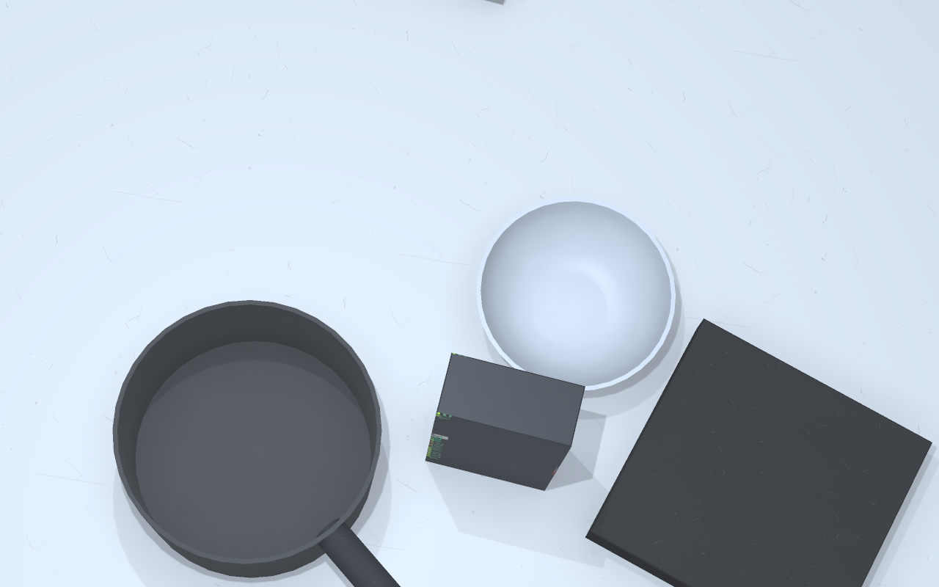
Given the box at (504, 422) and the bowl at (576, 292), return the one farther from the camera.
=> the bowl
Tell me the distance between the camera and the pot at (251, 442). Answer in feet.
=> approximately 4.5 feet
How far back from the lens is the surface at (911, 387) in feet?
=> approximately 4.6 feet
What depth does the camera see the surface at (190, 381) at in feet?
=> approximately 4.5 feet
